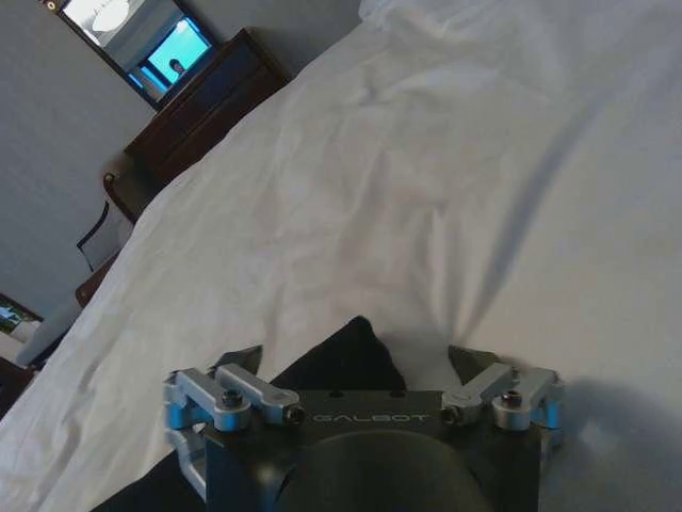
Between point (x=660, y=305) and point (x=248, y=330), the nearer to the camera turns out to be point (x=660, y=305).
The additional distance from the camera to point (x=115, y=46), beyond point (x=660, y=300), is 108.6 inches.
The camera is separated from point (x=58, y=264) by 145.9 inches.
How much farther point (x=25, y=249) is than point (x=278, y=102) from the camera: 99.6 inches.
